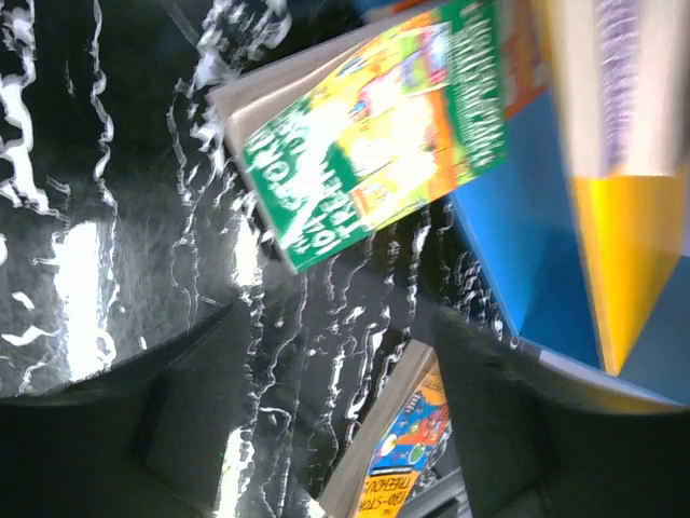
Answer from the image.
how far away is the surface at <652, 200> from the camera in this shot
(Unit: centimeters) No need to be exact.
41 cm

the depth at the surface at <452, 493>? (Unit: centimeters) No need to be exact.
65 cm

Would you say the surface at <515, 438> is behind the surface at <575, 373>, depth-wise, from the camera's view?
no

